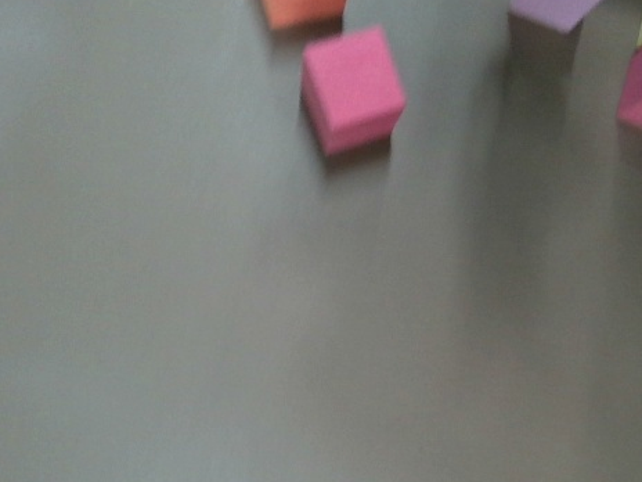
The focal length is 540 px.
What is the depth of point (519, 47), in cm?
47.3
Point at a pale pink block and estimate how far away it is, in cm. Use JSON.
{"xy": [559, 6], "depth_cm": 45.0}
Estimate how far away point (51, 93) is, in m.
0.405
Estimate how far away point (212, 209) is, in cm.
42.8
